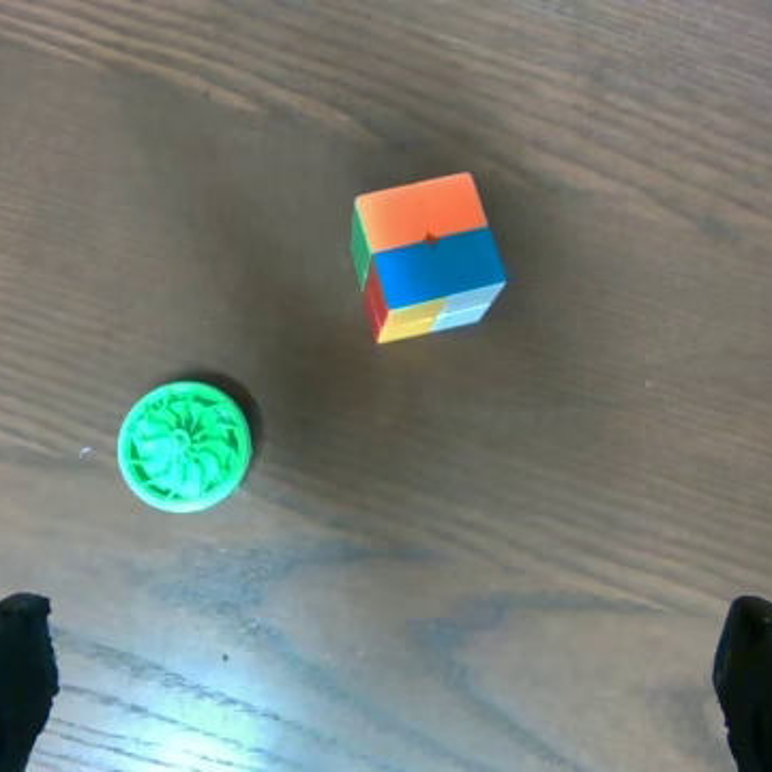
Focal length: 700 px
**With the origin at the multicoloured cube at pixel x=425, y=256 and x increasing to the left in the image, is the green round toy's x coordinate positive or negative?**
Positive.

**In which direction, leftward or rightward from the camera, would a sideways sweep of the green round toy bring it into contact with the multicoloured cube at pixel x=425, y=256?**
Rightward.

